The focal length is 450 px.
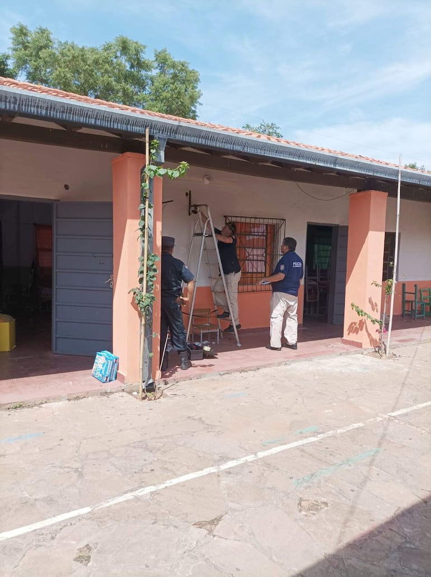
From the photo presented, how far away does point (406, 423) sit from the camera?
15.0 ft

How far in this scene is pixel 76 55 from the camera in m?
21.2

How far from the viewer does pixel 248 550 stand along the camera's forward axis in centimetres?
258

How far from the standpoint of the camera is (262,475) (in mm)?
3439

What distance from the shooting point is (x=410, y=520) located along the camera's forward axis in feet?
9.60

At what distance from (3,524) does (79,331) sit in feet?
13.2

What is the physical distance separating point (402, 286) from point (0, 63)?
20.0 metres

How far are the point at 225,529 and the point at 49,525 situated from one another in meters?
1.07

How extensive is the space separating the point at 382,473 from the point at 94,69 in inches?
915

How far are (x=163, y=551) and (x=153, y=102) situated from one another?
940 inches

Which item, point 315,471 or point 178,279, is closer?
point 315,471

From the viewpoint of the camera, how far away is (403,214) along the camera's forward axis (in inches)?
450

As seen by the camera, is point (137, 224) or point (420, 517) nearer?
point (420, 517)

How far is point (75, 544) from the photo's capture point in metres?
2.59

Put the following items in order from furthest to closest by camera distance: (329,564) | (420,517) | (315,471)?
(315,471) > (420,517) > (329,564)

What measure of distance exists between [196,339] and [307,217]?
365 cm

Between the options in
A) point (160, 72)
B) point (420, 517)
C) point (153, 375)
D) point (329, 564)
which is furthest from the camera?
point (160, 72)

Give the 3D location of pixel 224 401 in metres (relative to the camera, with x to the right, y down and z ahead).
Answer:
(0.10, 1.26, 5.06)

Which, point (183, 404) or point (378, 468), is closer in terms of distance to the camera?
point (378, 468)

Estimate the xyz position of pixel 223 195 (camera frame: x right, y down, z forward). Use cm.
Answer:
(14, -168, 820)

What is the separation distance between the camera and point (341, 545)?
8.72 feet

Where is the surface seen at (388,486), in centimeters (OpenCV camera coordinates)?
(127, 145, 333)

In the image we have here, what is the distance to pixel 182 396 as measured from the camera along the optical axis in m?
5.19
